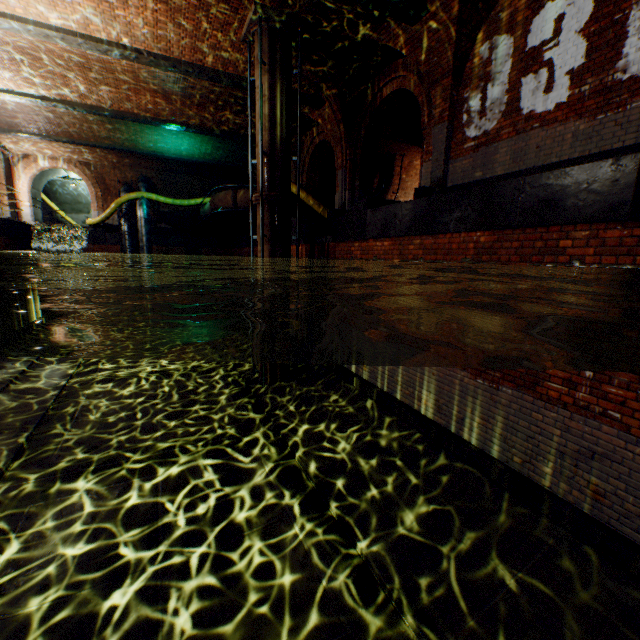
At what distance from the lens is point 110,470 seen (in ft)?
19.7

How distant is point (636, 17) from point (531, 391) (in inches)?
238

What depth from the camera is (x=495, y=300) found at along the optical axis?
16.3ft

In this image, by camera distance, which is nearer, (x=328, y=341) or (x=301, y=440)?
(x=301, y=440)

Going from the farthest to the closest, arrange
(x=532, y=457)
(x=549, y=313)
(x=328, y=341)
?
1. (x=328, y=341)
2. (x=532, y=457)
3. (x=549, y=313)

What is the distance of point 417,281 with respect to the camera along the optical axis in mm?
6434

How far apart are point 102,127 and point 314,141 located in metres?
10.3

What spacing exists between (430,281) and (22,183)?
25.0 metres

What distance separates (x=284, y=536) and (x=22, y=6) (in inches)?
505

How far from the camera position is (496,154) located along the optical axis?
23.4 ft

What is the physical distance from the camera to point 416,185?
1984 centimetres

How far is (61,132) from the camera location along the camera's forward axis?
15648 millimetres

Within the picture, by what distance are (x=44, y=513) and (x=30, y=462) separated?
1.61m

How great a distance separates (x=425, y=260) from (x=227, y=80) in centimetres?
908

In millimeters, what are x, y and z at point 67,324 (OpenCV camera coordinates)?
(-12650, 225, 16031)

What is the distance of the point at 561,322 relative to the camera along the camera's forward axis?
416cm

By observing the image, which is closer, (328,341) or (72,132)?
(328,341)

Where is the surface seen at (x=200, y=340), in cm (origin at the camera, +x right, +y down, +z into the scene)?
(-582, 100, 1559)

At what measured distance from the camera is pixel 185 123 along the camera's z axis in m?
14.0

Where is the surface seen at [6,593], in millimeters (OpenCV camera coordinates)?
(-3844, 3354, 3924)

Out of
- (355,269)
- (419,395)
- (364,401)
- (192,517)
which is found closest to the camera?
(192,517)

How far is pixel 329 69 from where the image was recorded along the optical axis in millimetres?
10062

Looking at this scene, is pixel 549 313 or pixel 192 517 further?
pixel 192 517
